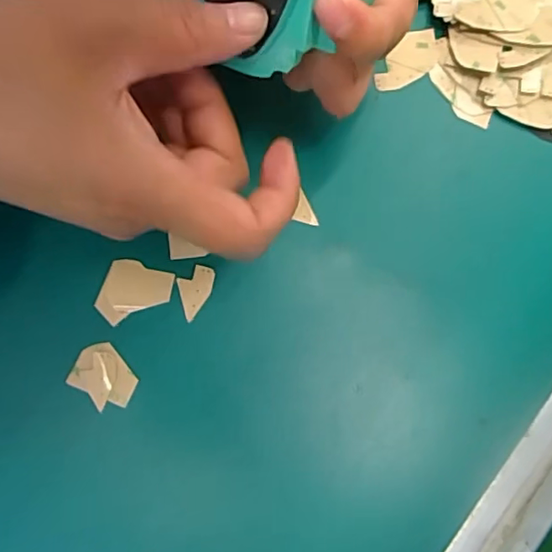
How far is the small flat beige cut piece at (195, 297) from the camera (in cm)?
26.1
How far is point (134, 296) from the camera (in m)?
0.253
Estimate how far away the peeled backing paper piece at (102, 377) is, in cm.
25.1
